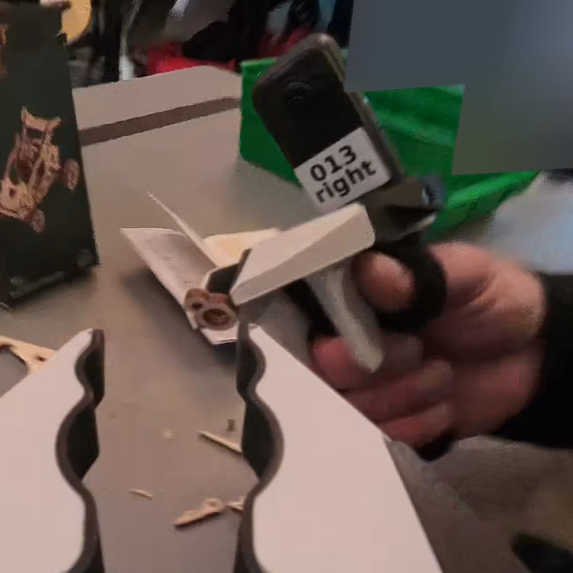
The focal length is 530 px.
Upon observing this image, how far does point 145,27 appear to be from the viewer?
3.031 meters

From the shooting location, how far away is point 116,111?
78.2cm

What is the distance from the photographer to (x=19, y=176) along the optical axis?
0.356 metres

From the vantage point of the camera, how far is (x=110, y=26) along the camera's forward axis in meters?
2.445

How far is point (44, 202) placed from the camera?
0.376 metres

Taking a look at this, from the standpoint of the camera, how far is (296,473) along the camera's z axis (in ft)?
0.276

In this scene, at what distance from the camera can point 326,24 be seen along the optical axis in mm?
4515
